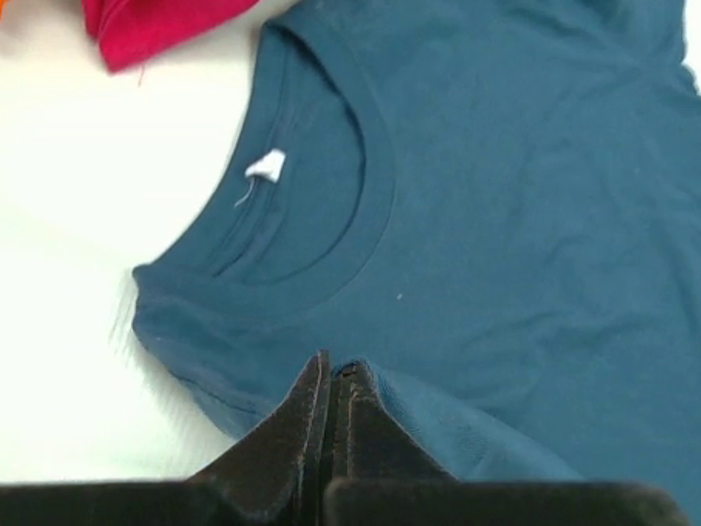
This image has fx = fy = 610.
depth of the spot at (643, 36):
44.9 cm
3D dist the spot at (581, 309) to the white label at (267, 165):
21.0 cm
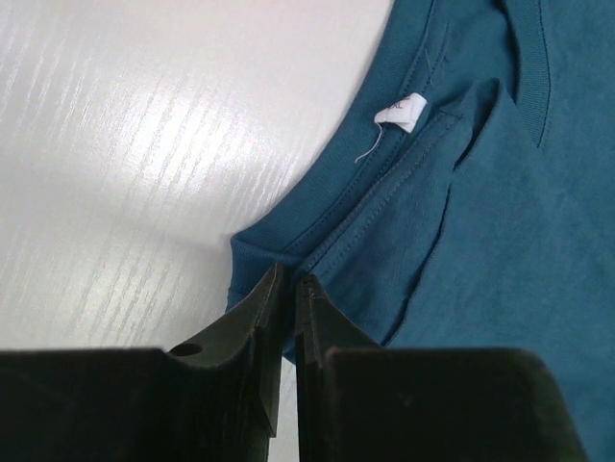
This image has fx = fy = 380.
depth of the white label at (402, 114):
14.6 cm
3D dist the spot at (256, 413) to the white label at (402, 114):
11.7 cm
